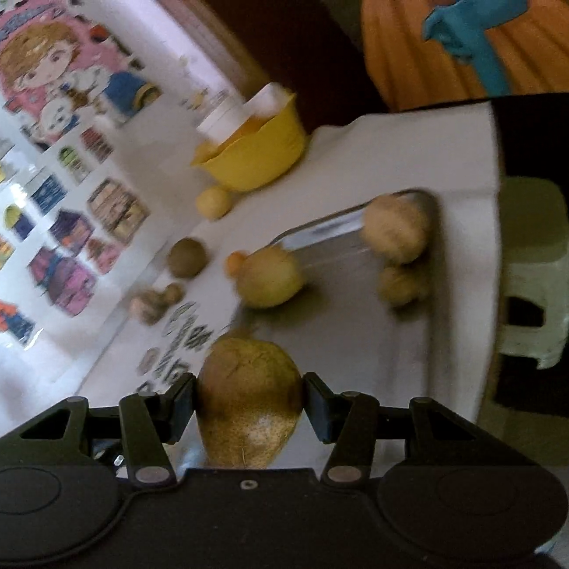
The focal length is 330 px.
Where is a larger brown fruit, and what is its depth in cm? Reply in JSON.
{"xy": [249, 384], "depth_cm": 11.7}
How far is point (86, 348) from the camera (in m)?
0.473
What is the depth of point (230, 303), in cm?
37.3
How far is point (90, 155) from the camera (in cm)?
44.9
